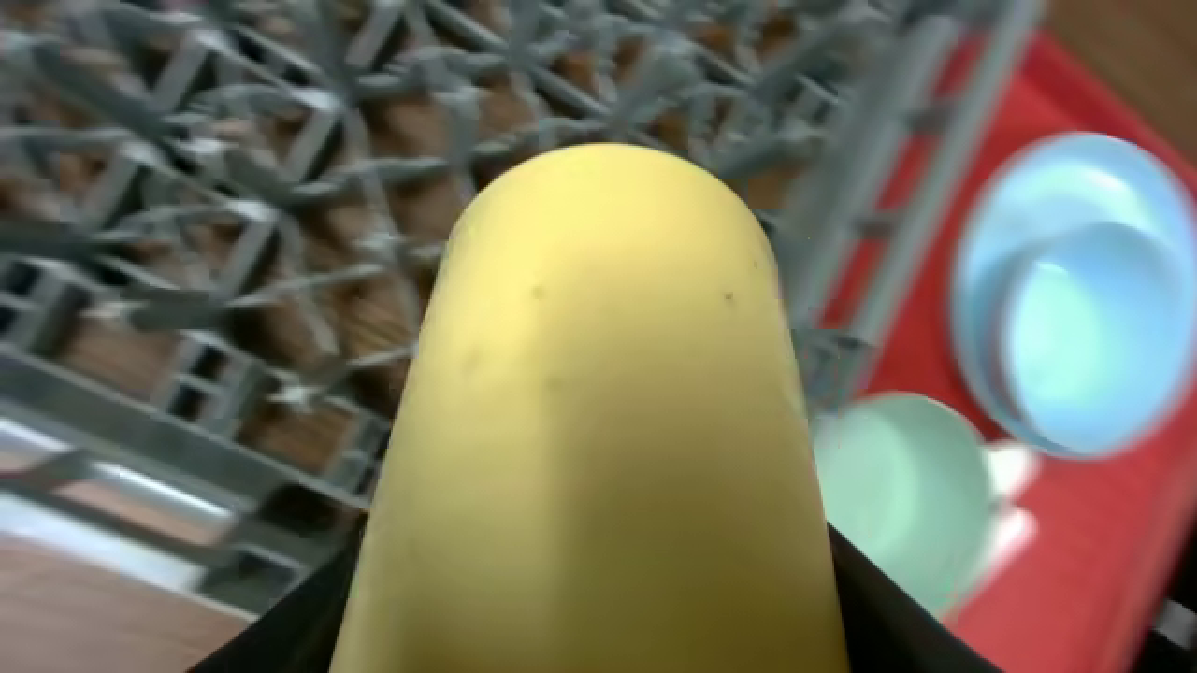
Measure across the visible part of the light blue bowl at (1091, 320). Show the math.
Physical span ≈ 13.6 cm
Edges: (1092, 225), (1092, 455)
Apparent span = 455 − 225 = 230 px
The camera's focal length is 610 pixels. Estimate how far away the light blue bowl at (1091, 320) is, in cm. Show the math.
Depth = focal length × physical span / apparent span = 610 × 13.6 / 230 = 36.1 cm
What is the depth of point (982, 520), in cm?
30.6
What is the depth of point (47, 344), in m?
0.232
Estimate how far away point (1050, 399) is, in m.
0.358
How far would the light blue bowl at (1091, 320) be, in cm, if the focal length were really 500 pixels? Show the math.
Depth = focal length × physical span / apparent span = 500 × 13.6 / 230 = 29.6 cm
